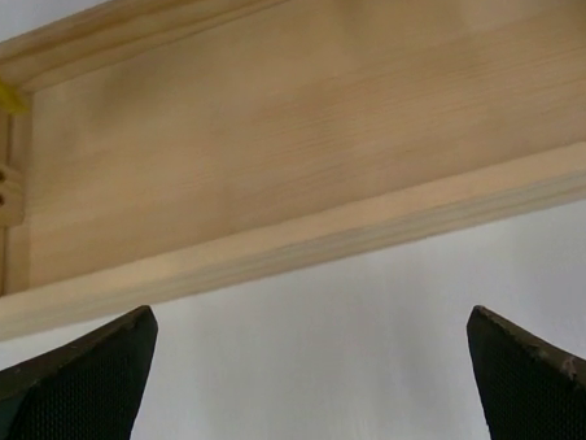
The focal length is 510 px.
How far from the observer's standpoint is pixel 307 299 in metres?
0.336

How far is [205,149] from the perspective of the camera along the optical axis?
39.7 cm

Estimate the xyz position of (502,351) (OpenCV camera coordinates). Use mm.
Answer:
(51, 32, 120)

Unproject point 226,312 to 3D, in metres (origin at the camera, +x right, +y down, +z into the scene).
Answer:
(-0.046, 0.064, 0.352)

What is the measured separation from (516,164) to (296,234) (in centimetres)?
12.9

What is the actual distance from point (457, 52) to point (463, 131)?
2.43 inches

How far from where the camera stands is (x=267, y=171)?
373 millimetres

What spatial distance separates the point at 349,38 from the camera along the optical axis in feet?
1.271

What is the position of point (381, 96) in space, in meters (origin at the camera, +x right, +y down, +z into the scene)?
(0.063, -0.087, 0.363)

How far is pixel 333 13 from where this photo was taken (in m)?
0.399

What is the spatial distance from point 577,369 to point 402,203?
19.4 centimetres

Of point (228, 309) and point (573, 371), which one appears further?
point (228, 309)

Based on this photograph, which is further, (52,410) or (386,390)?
(386,390)

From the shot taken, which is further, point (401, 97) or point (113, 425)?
point (401, 97)

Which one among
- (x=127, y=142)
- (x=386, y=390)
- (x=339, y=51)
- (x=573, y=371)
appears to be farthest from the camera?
(x=127, y=142)

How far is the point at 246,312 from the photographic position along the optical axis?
34.7 cm

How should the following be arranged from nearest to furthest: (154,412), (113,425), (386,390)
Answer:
(113,425)
(386,390)
(154,412)

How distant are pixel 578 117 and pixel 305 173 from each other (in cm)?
18.2

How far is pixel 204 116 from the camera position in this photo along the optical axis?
408mm

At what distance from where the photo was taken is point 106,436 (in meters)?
0.116

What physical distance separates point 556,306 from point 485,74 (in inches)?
6.36

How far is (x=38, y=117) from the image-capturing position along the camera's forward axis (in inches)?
18.31

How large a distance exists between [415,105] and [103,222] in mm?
253
